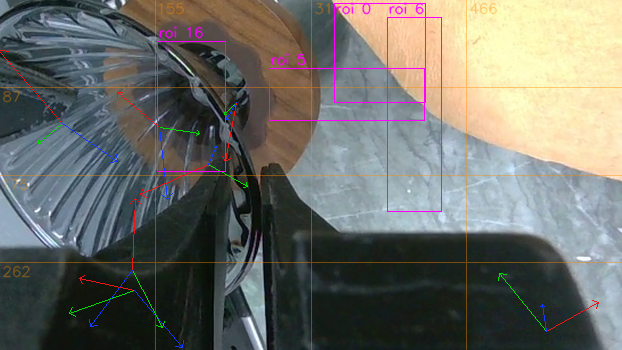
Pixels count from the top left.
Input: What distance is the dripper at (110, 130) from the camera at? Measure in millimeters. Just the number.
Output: 186
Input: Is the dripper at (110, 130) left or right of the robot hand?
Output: left
